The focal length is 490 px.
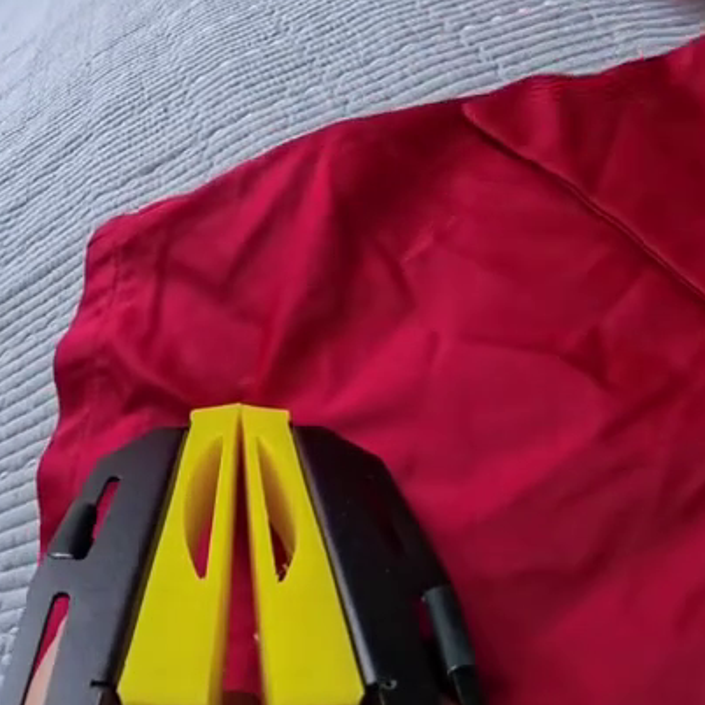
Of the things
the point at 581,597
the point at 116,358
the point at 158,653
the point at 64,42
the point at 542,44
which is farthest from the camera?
the point at 64,42

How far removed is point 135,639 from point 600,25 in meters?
0.316

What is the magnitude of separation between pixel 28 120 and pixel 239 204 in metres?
0.286

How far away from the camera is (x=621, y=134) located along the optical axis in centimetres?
16.8

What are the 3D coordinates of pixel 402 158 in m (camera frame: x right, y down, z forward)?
(0.021, -0.074, 0.184)

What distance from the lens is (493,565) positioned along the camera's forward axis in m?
0.119

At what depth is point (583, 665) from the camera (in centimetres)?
10.2

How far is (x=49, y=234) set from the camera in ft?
0.795

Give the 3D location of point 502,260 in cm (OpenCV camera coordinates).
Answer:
(4.9, -3.0, 16.0)

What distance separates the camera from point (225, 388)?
0.163 meters

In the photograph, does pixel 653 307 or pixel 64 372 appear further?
pixel 64 372

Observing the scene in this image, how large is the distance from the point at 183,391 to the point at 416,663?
126 mm

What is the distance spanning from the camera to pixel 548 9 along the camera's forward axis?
23.3 cm

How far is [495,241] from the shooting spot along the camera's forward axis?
16.3 centimetres

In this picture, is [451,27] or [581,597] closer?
[581,597]

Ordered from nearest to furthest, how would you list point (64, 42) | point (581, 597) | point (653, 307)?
point (581, 597), point (653, 307), point (64, 42)

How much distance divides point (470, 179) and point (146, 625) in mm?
172

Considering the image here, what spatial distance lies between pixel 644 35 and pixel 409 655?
0.295 metres

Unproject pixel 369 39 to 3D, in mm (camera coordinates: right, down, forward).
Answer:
(15, -174, 250)

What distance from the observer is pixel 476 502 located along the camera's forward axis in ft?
0.418

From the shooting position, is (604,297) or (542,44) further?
(542,44)

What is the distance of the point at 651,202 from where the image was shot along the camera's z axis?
0.505 ft

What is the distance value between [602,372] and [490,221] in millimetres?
64
